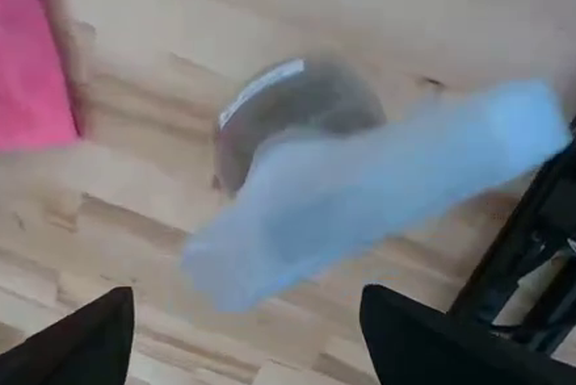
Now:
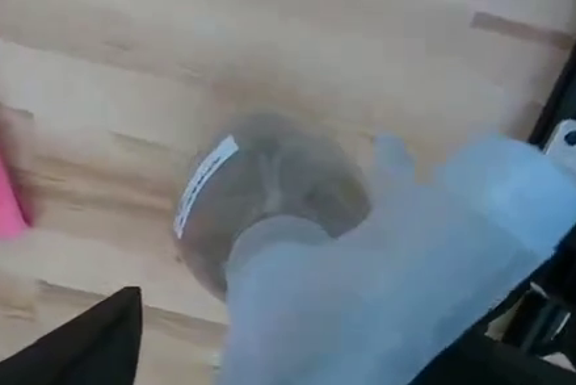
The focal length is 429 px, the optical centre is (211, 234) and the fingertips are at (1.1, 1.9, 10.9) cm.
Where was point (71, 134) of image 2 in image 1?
[128, 52]
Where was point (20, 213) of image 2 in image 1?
[73, 123]
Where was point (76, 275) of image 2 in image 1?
[118, 191]
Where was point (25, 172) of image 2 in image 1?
[82, 85]
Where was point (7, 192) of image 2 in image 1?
[64, 101]
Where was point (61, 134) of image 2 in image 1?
[122, 53]
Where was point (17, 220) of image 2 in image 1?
[70, 128]
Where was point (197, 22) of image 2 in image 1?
out of view
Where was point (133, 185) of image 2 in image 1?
[180, 107]
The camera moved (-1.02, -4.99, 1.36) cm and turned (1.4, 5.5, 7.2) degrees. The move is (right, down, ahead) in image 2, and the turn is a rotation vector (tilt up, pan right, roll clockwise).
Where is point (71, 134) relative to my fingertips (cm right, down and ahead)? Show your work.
Same point in image 1: (128, 52)
Lens distortion: small
Corrected for the turn = (128, 52) rotated by (-1.4, -5.5, -7.2) degrees = (63, 74)
Shift in y = 74 − 134 = -60 px
Pixels from centre = 74 − 234 = -160 px
Depth = (focal length × move down − pixels from centre × move ahead) / shift = (429 × (-4.99) − (-160) × 1.36) / (-60) = (-2140.71 − (-217.6)) / (-60) = -1923.11 / (-60) = 32.1 cm
Right of the camera = (x − centre x) × depth / focal length = (71 − 211) × 32.1 / 429 = -10.5 cm
Down from the camera = (y − centre y) × depth / focal length = (134 − 234) × 32.1 / 429 = -7.5 cm
Offset = (right, down, depth) − fingertips = (-10.5, -7.5, 32.1) − (1.1, 1.9, 10.9) = (-11.6, -9.4, 21.2) cm
Between the fingers? no
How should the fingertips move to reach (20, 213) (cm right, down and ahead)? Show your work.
Same point in image 1: (73, 123)
Lens distortion: small
Corrected for the turn = (73, 123) rotated by (-1.4, -5.5, -7.2) degrees = (14, 151)
Shift in y = 151 − 213 = -62 px
Pixels from centre = 151 − 234 = -83 px
Depth = (focal length × move down − pixels from centre × move ahead) / shift = (429 × (-4.99) − (-83) × 1.36) / (-62) = (-2140.71 − (-112.88)) / (-62) = -2027.83 / (-62) = 32.7 cm
Right of the camera = (x − centre x) × depth / focal length = (20 − 211) × 32.7 / 429 = -14.6 cm
Down from the camera = (y − centre y) × depth / focal length = (213 − 234) × 32.7 / 429 = -1.6 cm
Offset = (right, down, depth) − fingertips = (-14.6, -1.6, 32.7) − (1.1, 1.9, 10.9) = (-15.7, -3.5, 21.8) cm
Between the fingers? no
